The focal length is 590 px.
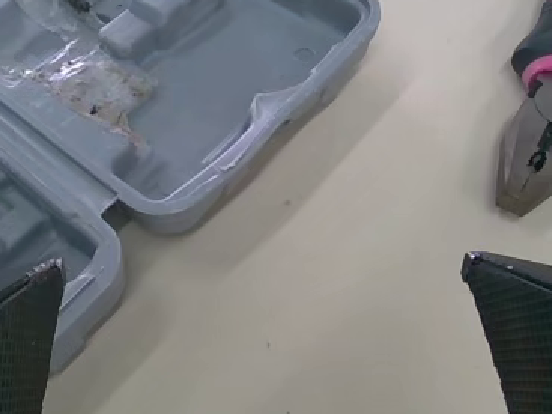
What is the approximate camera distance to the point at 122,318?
0.178 m

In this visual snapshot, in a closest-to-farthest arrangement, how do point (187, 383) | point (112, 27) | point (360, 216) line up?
point (187, 383), point (360, 216), point (112, 27)

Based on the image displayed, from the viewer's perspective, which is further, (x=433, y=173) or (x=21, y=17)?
(x=21, y=17)

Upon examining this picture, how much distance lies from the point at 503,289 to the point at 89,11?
0.669ft

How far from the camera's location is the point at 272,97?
198 mm

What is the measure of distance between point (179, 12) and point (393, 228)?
0.116 m

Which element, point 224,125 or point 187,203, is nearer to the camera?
point 187,203

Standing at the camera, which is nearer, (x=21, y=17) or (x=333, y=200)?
(x=333, y=200)

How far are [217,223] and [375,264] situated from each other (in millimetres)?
52

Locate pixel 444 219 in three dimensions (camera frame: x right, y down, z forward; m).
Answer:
(0.055, 0.004, 0.200)

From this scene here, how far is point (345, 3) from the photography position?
0.742ft

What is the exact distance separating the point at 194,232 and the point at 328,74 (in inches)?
2.72

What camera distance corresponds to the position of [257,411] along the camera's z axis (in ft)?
0.538

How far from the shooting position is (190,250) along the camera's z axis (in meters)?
0.190

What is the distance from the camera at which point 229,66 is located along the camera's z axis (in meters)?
0.221

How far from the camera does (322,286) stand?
0.607 ft

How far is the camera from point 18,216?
17.9 centimetres

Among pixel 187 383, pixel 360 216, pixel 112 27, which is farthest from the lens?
pixel 112 27

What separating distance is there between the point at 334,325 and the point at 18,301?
115 millimetres

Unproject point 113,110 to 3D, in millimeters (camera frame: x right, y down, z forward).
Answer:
(-59, -35, 211)

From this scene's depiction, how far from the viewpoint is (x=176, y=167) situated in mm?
195

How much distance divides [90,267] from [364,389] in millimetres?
85

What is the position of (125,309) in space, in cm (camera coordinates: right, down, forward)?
(-4.7, 3.2, 18.0)
